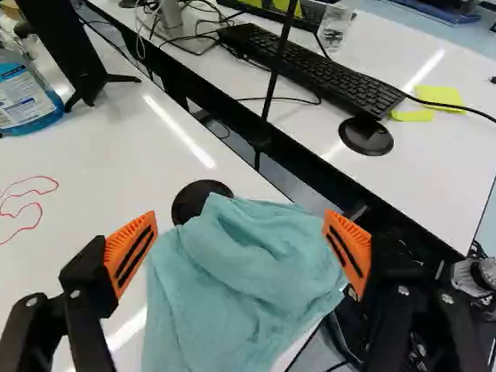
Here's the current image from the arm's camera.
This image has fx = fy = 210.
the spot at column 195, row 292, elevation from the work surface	2.8 cm.
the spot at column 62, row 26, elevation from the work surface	15.0 cm.
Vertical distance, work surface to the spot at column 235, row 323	2.8 cm.
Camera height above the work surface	27.3 cm.
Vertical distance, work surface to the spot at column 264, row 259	5.1 cm.
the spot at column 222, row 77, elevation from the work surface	0.0 cm.
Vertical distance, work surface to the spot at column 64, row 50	12.4 cm.
